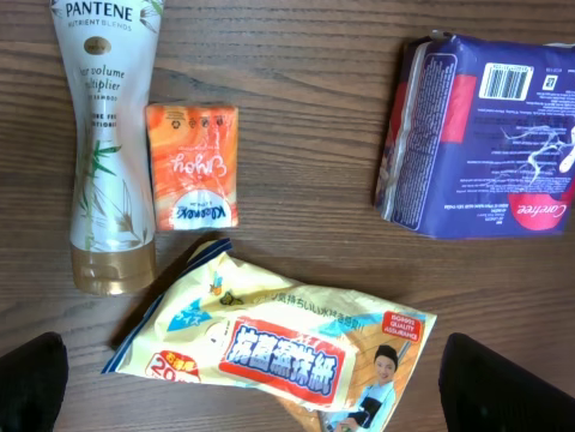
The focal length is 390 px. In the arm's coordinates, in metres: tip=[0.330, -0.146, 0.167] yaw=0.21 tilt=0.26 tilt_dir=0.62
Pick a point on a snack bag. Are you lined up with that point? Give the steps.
Snack bag: at (243, 329)
Where the gripper would land: (187, 189)
Offset right in the picture ~ 0.034 m
Offset up in the picture ~ -0.101 m
Picture right, in the arm's axes = (cos(yaw), sin(yaw)) = (cos(0.21), sin(0.21)) = (0.978, 0.208)
Picture up, in the arm's axes = (-sin(yaw), cos(yaw)) = (-0.208, 0.978)
Move = offset right * picture right + offset up * picture up = 0.034 * (0.978, 0.208) + (-0.101) * (-0.208, 0.978) = (0.054, -0.092) m
Goal = tip + move = (0.330, -0.146) + (0.054, -0.092) = (0.384, -0.238) m
Distance to move = sqrt(0.054**2 + (-0.092)**2) = 0.107 m
Lined up (within 0.02 m)? 0.107 >= 0.02, so no
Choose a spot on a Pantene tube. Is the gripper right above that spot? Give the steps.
Pantene tube: at (106, 29)
Where the gripper would land: (187, 189)
Offset right in the picture ~ -0.036 m
Offset up in the picture ~ 0.082 m
Picture right, in the arm's axes = (cos(yaw), sin(yaw)) = (cos(0.21), sin(0.21)) = (0.978, 0.208)
Picture up, in the arm's axes = (-sin(yaw), cos(yaw)) = (-0.208, 0.978)
Move = offset right * picture right + offset up * picture up = -0.036 * (0.978, 0.208) + 0.082 * (-0.208, 0.978) = (-0.052, 0.073) m
Goal = tip + move = (0.330, -0.146) + (-0.052, 0.073) = (0.278, -0.073) m
Distance to move = sqrt((-0.052)**2 + 0.073**2) = 0.090 m
Lined up (within 0.02 m)? 0.090 >= 0.02, so no
